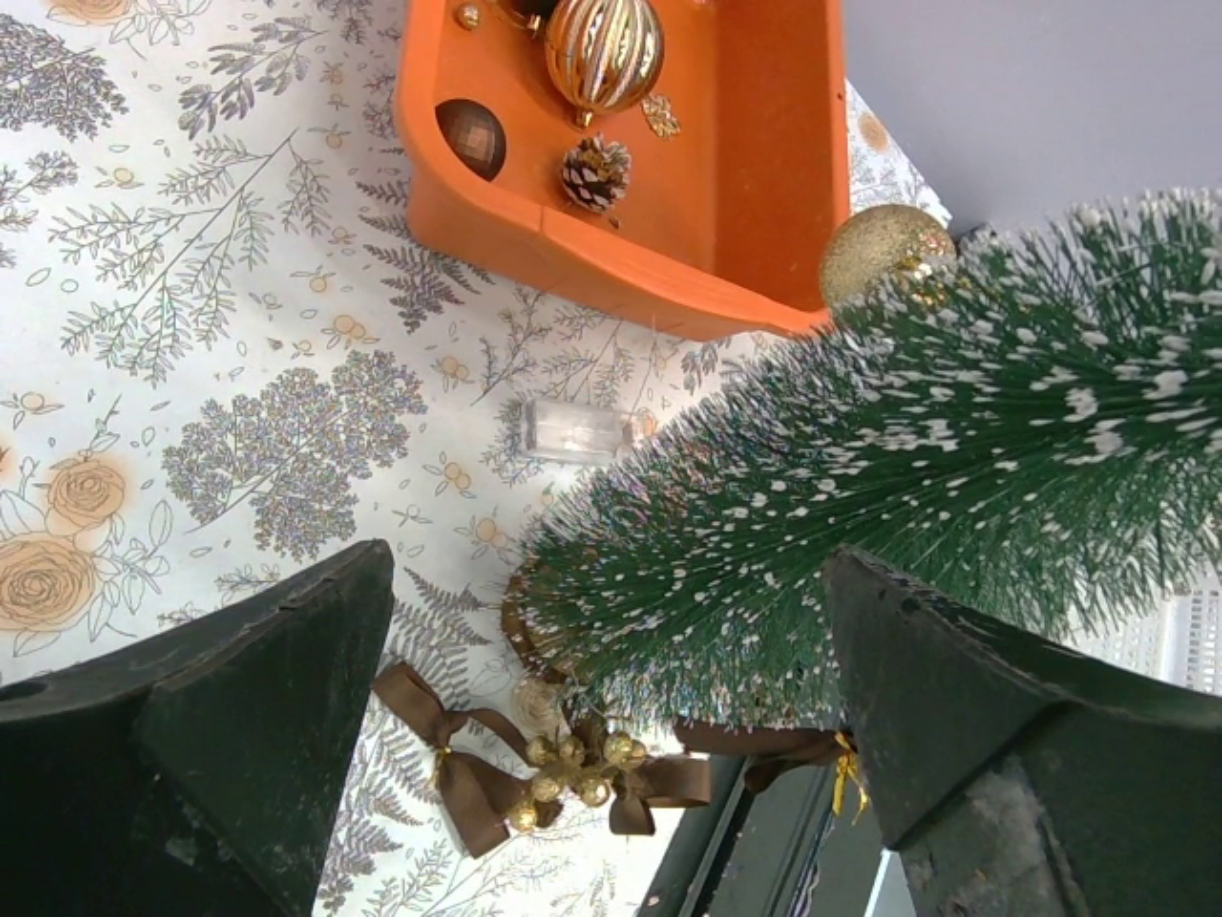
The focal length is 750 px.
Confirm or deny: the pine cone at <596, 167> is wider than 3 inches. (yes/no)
no

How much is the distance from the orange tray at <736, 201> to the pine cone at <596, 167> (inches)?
5.2

